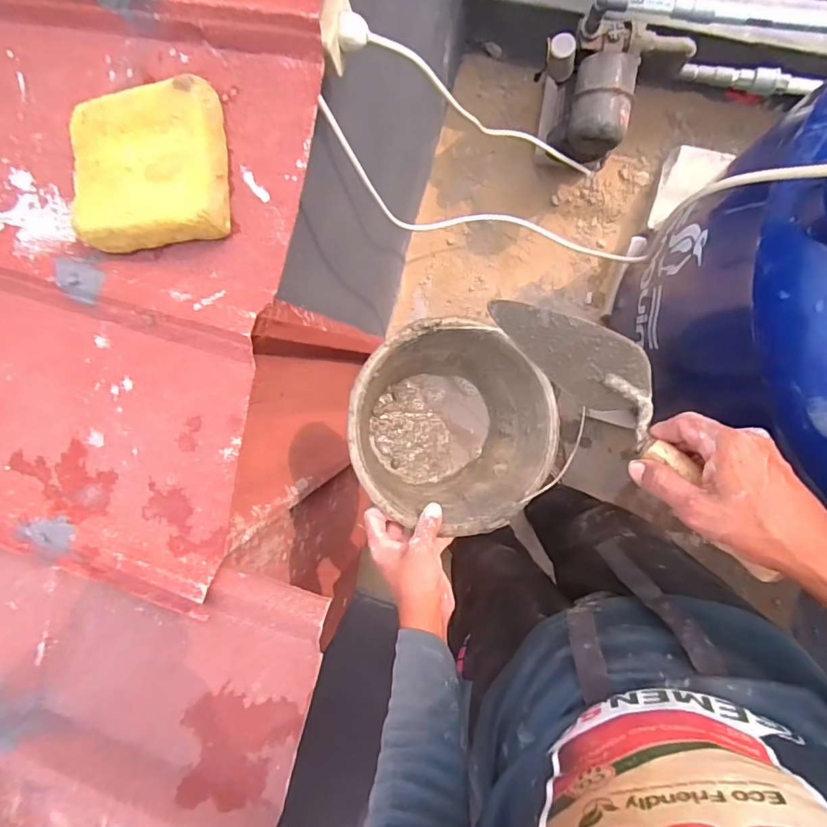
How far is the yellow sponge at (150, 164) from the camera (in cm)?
45.8
